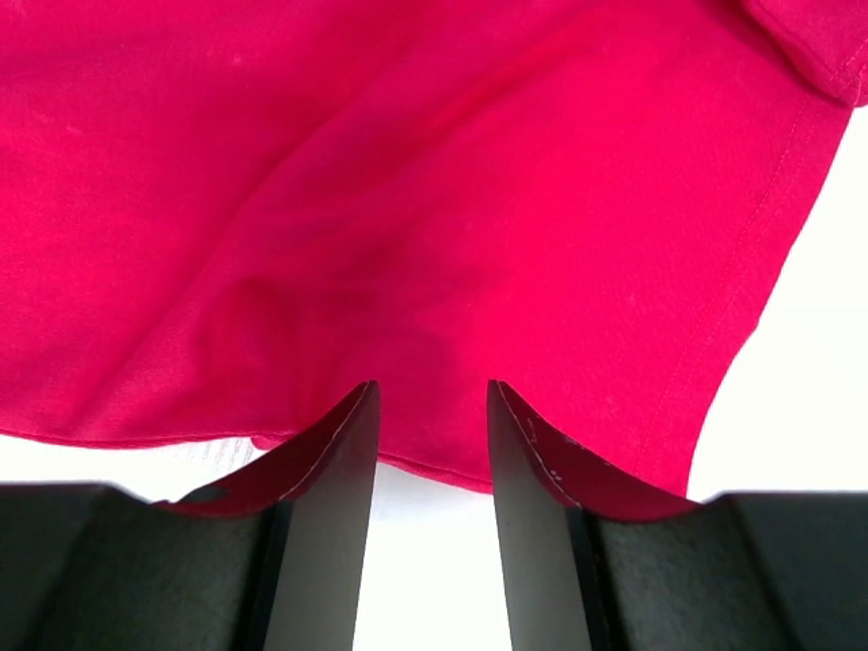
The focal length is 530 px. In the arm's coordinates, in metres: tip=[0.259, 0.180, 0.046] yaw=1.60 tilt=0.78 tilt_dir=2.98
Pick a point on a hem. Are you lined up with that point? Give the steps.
Hem: pixel (739, 299)
Where the gripper would land if lowered vertically: (413, 371)
Offset right in the image ~ 0.127 m
Offset up in the image ~ 0.022 m
Image right, in the arm's axes = (cos(yaw), sin(yaw)) = (cos(1.60), sin(1.60)) = (-0.029, 1.000)
Image up, in the arm's axes = (-sin(yaw), cos(yaw)) = (-1.000, -0.029)
Move = offset right * image right + offset up * image up = 0.127 * (-0.029, 1.000) + 0.022 * (-1.000, -0.029) = (-0.026, 0.126) m
New position = tip + move = (0.259, 0.180) + (-0.026, 0.126) = (0.233, 0.306) m
Length of the move = sqrt((-0.026)**2 + 0.126**2) = 0.129 m
Lined up (within 0.02 m)? 0.129 >= 0.02, so no
